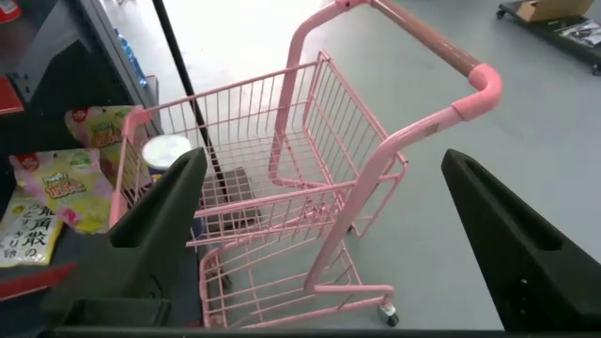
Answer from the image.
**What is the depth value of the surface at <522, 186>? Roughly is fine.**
1.5 m

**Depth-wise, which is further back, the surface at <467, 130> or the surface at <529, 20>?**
the surface at <529, 20>

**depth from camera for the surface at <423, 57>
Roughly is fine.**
2.2 m

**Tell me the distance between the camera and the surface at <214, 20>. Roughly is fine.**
2.6 m

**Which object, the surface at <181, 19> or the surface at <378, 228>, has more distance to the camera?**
the surface at <181, 19>

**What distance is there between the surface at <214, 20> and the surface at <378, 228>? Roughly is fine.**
2.2 m

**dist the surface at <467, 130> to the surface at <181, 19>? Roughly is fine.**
2.3 m

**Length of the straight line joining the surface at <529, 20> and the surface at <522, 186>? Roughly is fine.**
1.6 m

